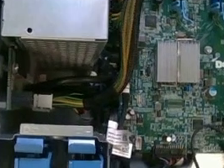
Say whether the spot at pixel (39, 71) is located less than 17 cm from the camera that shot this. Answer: no
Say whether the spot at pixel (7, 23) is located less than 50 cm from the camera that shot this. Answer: yes
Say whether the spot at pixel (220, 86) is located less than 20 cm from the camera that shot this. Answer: no
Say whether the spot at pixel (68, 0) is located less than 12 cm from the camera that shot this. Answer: no
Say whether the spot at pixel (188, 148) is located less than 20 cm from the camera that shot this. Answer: no
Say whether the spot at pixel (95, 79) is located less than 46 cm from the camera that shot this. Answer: yes
